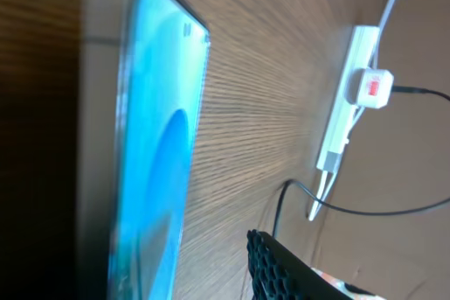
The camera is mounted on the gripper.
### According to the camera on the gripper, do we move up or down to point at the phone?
Up

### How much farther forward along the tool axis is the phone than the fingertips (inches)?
0.6 inches

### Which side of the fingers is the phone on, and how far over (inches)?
0.3 inches left

